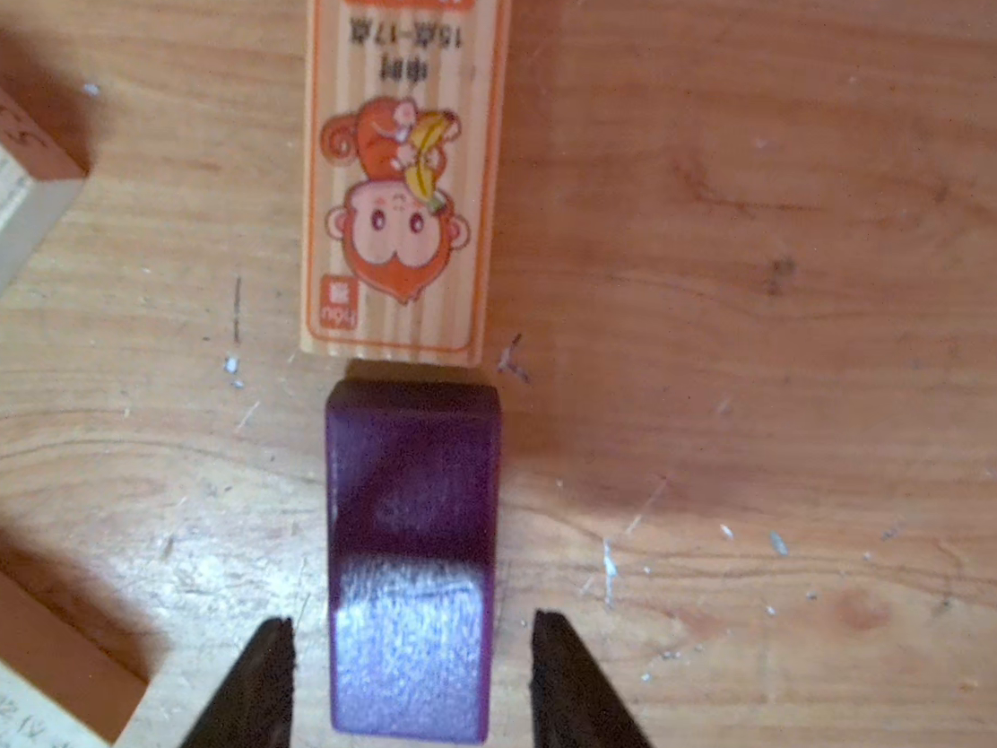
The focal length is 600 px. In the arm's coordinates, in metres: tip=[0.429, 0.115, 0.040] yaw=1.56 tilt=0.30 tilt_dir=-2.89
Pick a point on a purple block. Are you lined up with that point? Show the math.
Purple block: pixel (410, 554)
Where the gripper would land: (419, 641)
Gap right in the image ≈ -0.002 m
Gap up in the image ≈ 0.014 m
Image right, in the arm's axes = (cos(yaw), sin(yaw)) = (cos(1.56), sin(1.56)) = (0.011, 1.000)
Image up, in the arm's axes = (-sin(yaw), cos(yaw)) = (-1.000, 0.011)
Move = gap right × image right + gap up × image up = -0.002 × (0.011, 1.000) + 0.014 × (-1.000, 0.011) = (-0.014, -0.002) m
New position = tip + move = (0.429, 0.115) + (-0.014, -0.002) = (0.415, 0.113) m
Length of the move = √((-0.014)² + (-0.002)²) = 0.014 m
Lined up (within 0.02 m)? 0.014 < 0.02, so yes
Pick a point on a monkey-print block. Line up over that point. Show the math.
Monkey-print block: pixel (407, 136)
Where the gripper would land: (419, 641)
Gap right in the image ≈ -0.003 m
Gap up in the image ≈ 0.074 m
Image right, in the arm's axes = (cos(yaw), sin(yaw)) = (cos(1.56), sin(1.56)) = (0.011, 1.000)
Image up, in the arm's axes = (-sin(yaw), cos(yaw)) = (-1.000, 0.011)
Move = gap right × image right + gap up × image up = -0.003 × (0.011, 1.000) + 0.074 × (-1.000, 0.011) = (-0.074, -0.002) m
New position = tip + move = (0.429, 0.115) + (-0.074, -0.002) = (0.355, 0.113) m
Length of the move = √((-0.074)² + (-0.002)²) = 0.074 m
Already lined up (within 0.02 m)? 0.074 ≥ 0.02, so no
